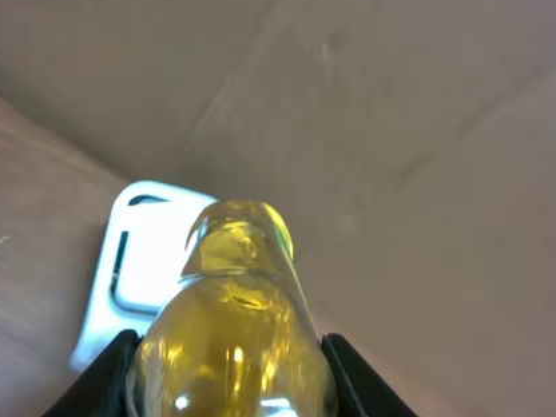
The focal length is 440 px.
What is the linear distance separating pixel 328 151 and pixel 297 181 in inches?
1.62

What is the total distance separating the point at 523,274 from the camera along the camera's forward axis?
343mm

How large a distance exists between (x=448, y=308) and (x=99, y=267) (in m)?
0.295

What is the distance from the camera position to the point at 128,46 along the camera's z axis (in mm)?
317

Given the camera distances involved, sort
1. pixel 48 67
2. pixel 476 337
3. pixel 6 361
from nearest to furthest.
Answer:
pixel 6 361 → pixel 48 67 → pixel 476 337

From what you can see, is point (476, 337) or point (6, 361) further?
point (476, 337)

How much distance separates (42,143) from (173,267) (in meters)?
0.191

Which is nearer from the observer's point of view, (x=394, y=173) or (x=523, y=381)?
(x=394, y=173)

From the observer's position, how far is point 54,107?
388 millimetres

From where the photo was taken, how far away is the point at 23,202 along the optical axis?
1.116 ft

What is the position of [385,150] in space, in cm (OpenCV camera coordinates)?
(7.4, -4.1, 30.7)

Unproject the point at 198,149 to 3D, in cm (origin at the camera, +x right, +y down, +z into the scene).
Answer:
(-6.8, -5.1, 36.2)

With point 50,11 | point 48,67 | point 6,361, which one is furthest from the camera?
point 48,67

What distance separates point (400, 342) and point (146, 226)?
0.297 meters

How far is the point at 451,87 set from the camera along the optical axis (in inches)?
10.38

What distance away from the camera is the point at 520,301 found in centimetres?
36.2

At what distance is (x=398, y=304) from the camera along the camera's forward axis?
41.4 centimetres

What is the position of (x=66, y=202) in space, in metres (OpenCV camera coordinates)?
(-0.182, -0.005, 0.359)

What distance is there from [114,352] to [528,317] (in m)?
0.380

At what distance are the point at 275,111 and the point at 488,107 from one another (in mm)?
136

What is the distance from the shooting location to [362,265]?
0.392 meters

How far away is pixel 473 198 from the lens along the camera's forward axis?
0.311 metres

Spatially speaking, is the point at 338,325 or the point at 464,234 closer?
the point at 464,234
